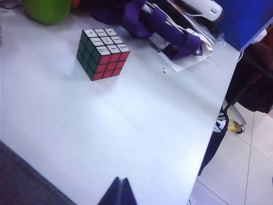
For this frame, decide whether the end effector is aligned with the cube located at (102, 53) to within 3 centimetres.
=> no
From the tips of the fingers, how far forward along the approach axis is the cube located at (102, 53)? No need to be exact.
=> about 21 centimetres
